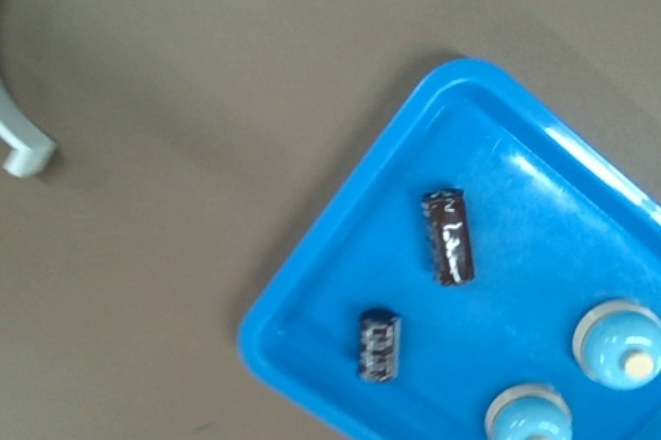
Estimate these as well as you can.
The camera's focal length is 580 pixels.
If both sat the same distance from one lamp, which of the capacitor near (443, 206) or the blue tray near (568, 239) would cast the smaller shadow? Format: JSON
Answer: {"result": "the capacitor"}
Suppose the blue tray near (568, 239) exactly fills one box and the capacitor exactly fills another. Which box holds the blue tray near (568, 239), the smaller box or the bigger box? Format: JSON
Answer: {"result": "the bigger box"}
